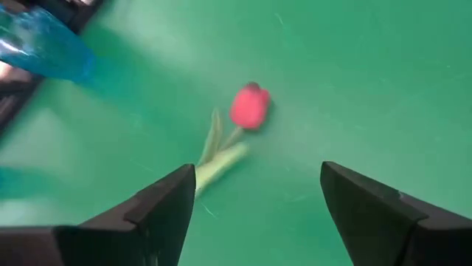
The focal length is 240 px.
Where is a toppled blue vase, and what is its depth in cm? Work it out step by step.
Position in the image: (43, 49)
Edge pixels: (34, 73), (53, 16)
Apparent span = √((53 - 34)² + (73 - 16)²) = 60 px
Real span ≈ 8.0 cm
Depth = focal length · real span / apparent span = 240 · 8.0 / 60 = 32.0 cm
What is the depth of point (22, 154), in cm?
37.9
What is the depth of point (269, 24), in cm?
29.0
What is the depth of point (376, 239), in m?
0.069
